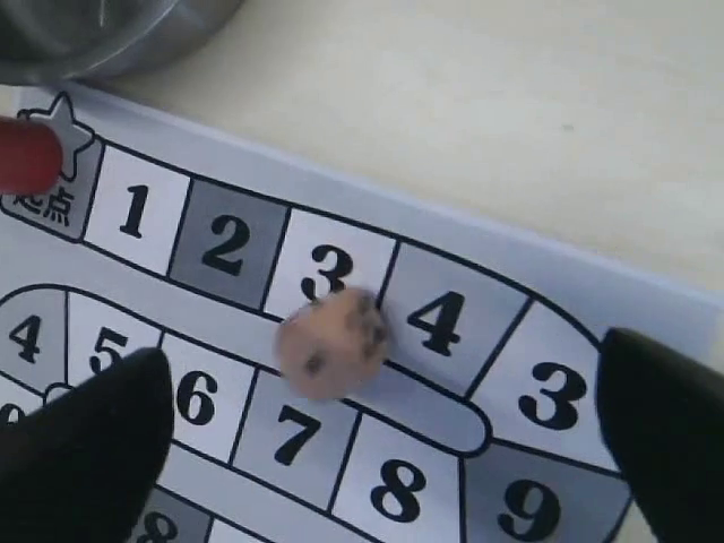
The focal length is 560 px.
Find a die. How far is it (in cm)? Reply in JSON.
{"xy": [333, 342], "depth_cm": 18.8}
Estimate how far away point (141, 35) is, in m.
0.181
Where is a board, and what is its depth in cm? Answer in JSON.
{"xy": [179, 236], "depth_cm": 23.3}
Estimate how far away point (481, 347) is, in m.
0.194
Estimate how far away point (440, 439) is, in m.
0.201
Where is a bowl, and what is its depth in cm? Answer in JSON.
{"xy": [53, 40], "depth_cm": 24.7}
